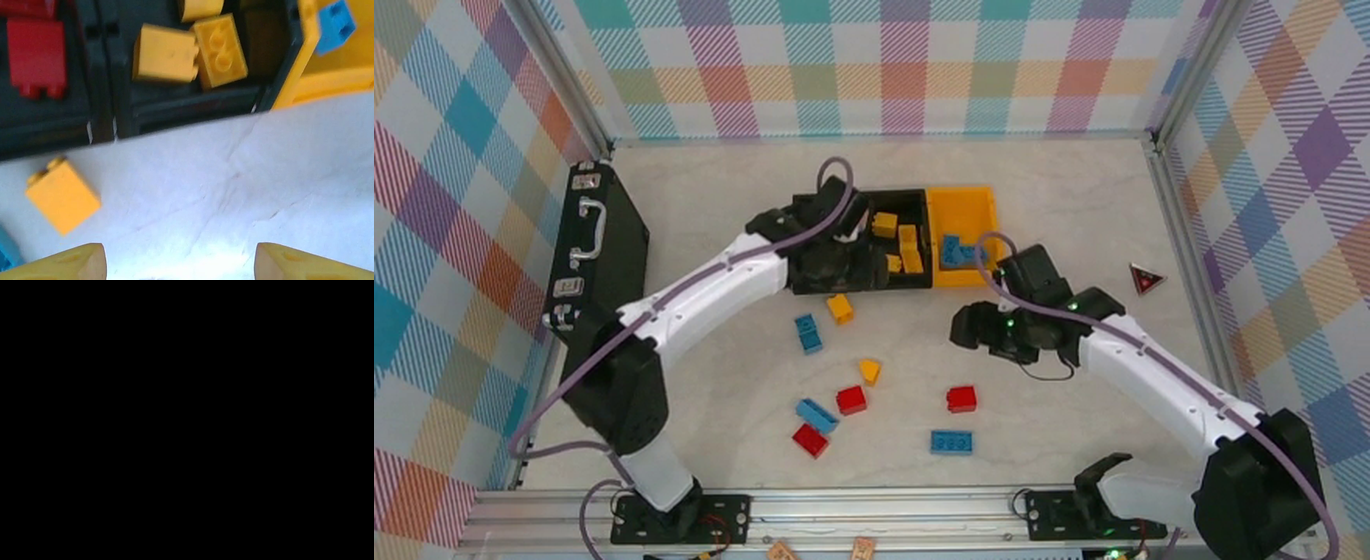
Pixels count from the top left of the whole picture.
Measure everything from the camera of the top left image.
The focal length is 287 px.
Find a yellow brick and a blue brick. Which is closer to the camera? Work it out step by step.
Yellow brick: pixel (62, 194), depth ≈ 18.3 cm
Blue brick: pixel (335, 25), depth ≈ 22.5 cm
Comparison: 18.3 < 22.5
Closer: yellow brick
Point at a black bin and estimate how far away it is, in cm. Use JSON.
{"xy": [91, 114], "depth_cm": 17.0}
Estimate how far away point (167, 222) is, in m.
0.236
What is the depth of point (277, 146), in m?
0.263
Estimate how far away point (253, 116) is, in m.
0.255
